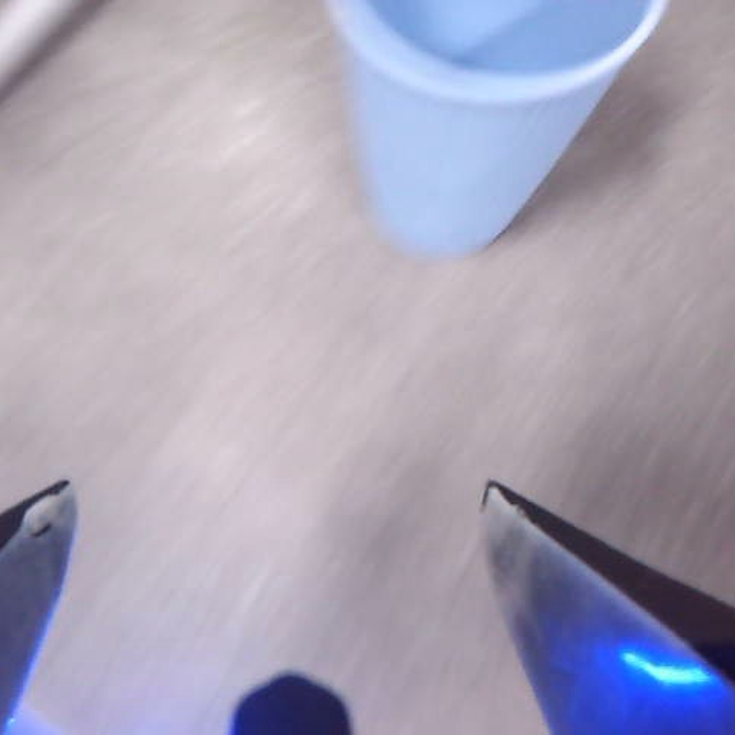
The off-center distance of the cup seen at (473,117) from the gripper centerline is 4.8 cm right.
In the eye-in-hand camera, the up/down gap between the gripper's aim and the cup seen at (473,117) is 6.8 cm up.
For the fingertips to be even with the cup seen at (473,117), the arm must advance 6.6 cm.
